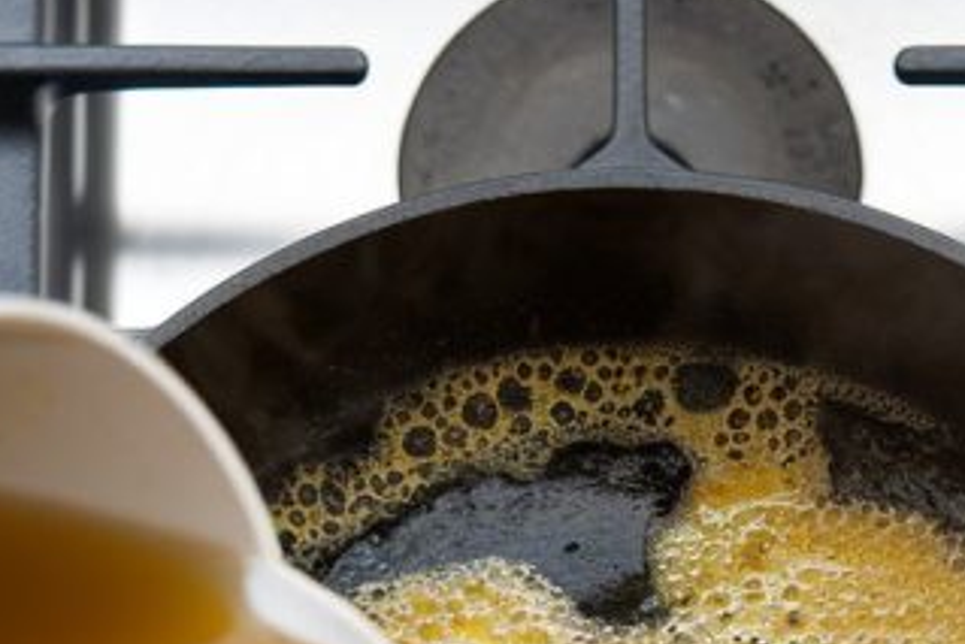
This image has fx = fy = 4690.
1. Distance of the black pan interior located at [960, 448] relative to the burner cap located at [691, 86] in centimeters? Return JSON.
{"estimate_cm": 9.3}
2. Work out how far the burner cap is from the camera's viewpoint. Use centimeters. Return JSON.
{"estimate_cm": 92.5}
